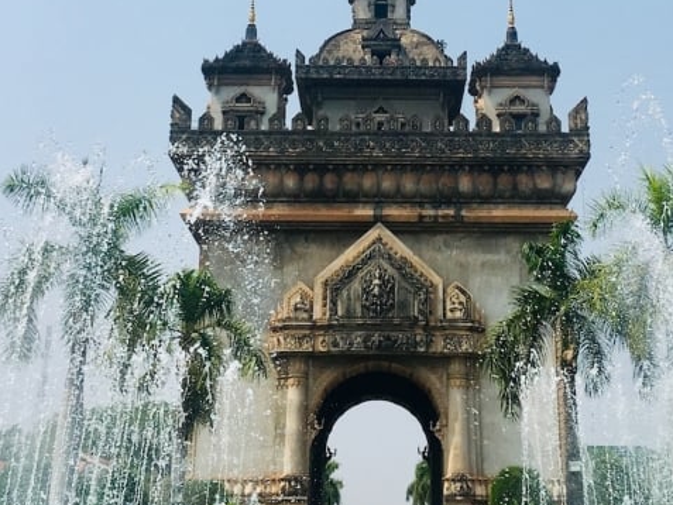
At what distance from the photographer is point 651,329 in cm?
2121

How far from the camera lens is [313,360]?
30.9m

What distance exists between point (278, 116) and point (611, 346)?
17.5 meters

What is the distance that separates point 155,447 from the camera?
104 feet

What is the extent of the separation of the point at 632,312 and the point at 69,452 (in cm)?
1421

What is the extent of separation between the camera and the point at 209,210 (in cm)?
3396

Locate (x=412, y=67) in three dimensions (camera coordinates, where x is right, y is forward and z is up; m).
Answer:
(3.22, 37.39, 7.81)

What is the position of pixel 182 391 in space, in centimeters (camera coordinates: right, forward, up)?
(-402, 2334, -365)

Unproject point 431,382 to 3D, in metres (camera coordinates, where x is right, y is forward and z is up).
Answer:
(3.31, 30.66, -4.56)

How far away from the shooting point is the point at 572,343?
23188 millimetres

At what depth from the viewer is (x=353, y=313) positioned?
31115 mm

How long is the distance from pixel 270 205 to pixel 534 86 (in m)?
12.6

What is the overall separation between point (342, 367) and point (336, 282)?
3.02 m

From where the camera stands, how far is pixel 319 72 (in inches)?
1480

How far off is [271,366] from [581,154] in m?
13.9

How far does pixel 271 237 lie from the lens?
33486mm

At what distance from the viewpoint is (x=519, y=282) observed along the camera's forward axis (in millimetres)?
32607

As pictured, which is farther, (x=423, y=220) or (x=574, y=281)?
(x=423, y=220)

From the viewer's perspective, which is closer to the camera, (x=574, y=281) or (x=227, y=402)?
(x=574, y=281)

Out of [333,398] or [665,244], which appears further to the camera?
[333,398]

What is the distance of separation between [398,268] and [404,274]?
288 millimetres
